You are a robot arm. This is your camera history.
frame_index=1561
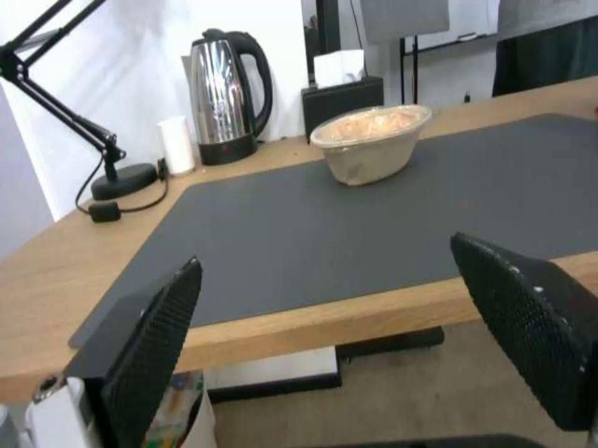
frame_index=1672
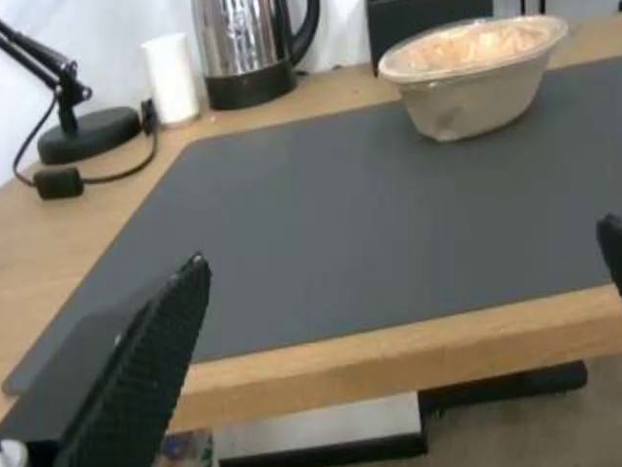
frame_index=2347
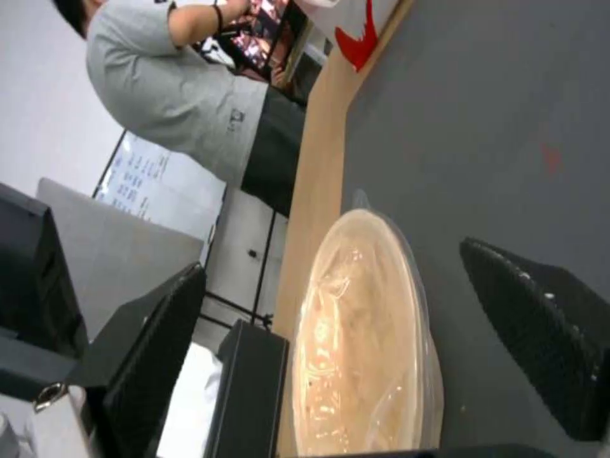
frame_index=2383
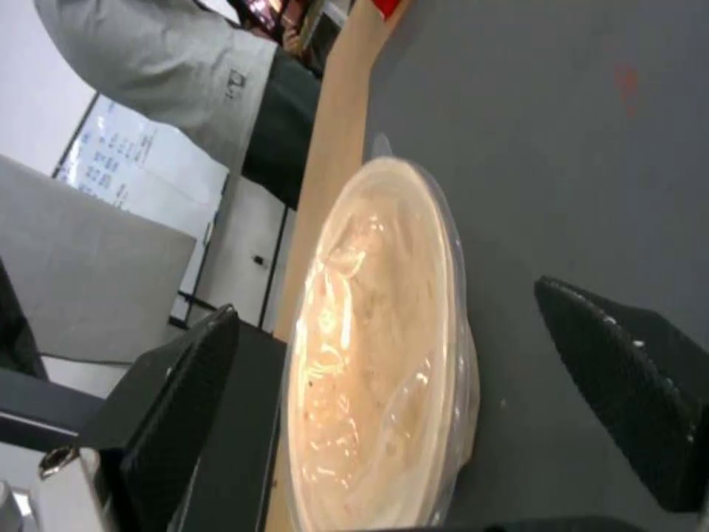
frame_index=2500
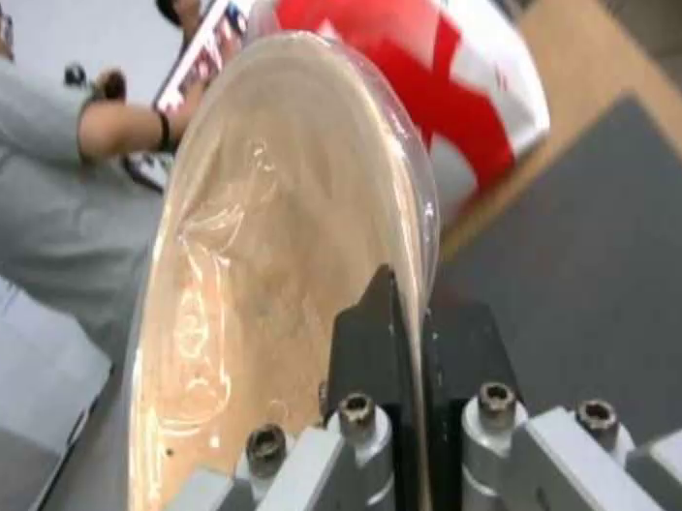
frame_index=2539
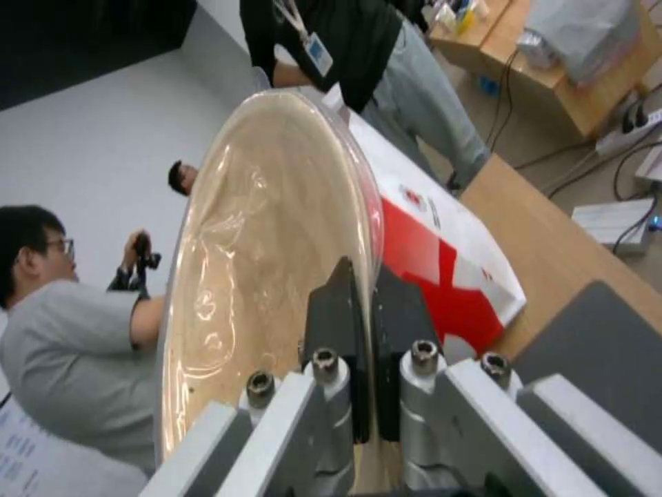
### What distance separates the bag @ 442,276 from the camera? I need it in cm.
Around 41.5 cm.

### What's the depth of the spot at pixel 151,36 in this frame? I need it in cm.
Around 435.6 cm.

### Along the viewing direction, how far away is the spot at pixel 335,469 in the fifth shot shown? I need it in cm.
Around 8.1 cm.

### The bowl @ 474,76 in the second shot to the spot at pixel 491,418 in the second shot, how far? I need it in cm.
Around 107.5 cm.

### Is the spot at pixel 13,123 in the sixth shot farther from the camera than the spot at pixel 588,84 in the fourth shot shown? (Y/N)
Y.

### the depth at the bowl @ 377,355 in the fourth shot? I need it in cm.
Around 24.2 cm.

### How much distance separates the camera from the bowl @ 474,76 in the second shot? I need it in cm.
Around 40.6 cm.

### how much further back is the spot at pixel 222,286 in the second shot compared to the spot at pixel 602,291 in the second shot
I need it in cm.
Around 9.2 cm.

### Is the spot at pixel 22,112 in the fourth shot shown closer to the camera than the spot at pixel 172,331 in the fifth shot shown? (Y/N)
N.

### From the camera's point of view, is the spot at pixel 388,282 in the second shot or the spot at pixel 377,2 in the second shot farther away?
The spot at pixel 377,2 in the second shot.

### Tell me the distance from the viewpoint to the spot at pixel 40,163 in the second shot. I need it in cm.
Around 72.8 cm.

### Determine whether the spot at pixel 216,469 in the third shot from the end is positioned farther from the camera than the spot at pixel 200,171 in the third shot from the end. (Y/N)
N.

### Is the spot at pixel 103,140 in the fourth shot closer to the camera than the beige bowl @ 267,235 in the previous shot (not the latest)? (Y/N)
N.

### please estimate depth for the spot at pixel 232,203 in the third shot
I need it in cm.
Around 305.4 cm.

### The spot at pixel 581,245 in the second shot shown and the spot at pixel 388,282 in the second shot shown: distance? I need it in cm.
Around 12.4 cm.

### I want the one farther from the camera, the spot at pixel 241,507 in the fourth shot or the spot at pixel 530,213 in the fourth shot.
The spot at pixel 241,507 in the fourth shot.

